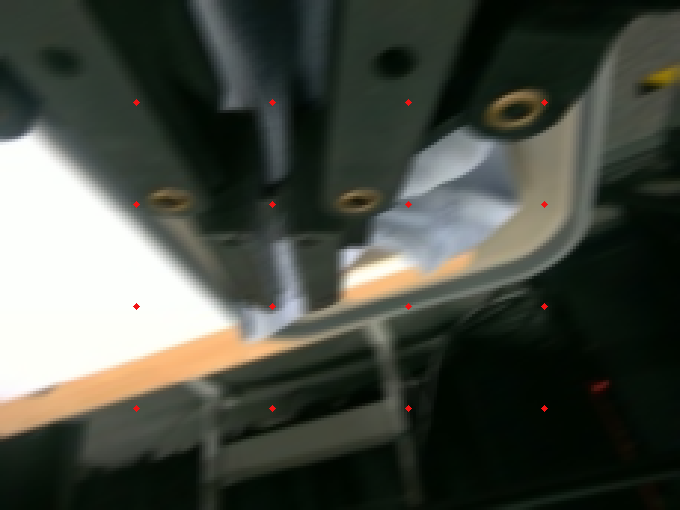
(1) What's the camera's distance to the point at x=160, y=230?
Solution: approx. 0.21 m
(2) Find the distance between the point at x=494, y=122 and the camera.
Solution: approx. 0.06 m
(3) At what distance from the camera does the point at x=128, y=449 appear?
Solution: approx. 2.36 m
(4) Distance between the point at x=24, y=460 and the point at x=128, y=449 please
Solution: approx. 1.12 m
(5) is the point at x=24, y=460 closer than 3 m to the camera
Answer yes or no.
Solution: yes
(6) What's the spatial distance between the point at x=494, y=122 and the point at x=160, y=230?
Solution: approx. 0.18 m
